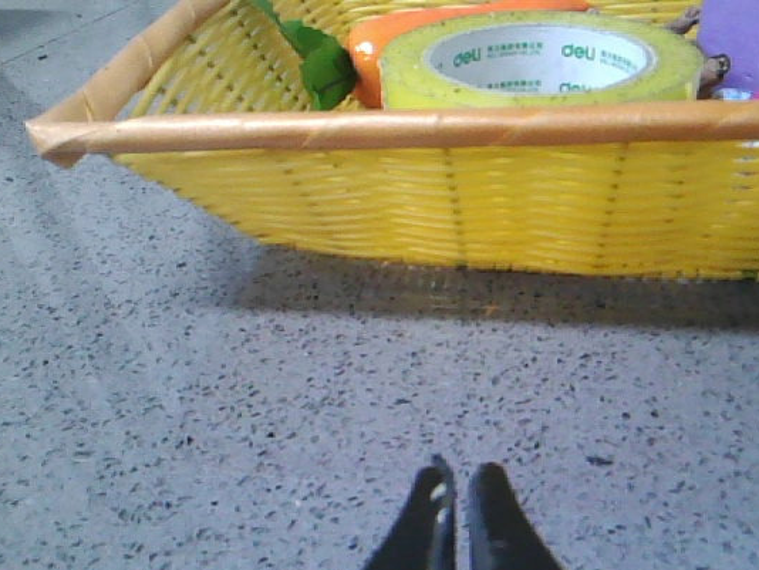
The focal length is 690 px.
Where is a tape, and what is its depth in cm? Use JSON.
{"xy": [508, 57], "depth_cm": 28.4}
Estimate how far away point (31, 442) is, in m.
0.188
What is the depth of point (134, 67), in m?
0.236
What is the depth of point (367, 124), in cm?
17.6
